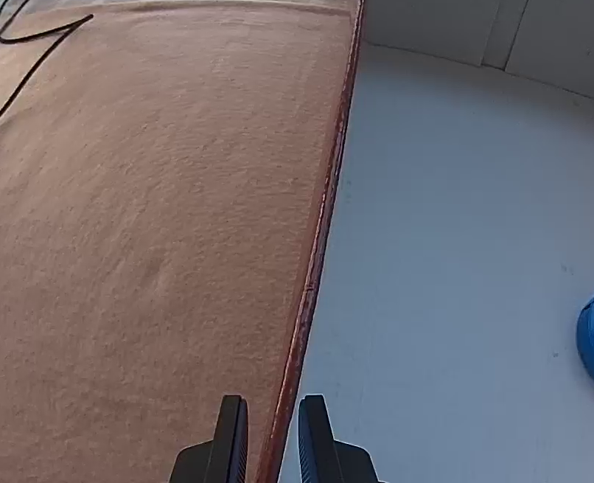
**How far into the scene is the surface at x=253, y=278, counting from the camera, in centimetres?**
19.6 cm

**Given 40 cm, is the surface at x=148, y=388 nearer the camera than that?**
Yes

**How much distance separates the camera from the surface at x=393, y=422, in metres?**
0.162 m

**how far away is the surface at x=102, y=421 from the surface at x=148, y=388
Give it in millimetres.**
25 mm

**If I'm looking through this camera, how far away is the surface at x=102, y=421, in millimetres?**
162 mm

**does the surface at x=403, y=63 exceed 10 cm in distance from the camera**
Yes

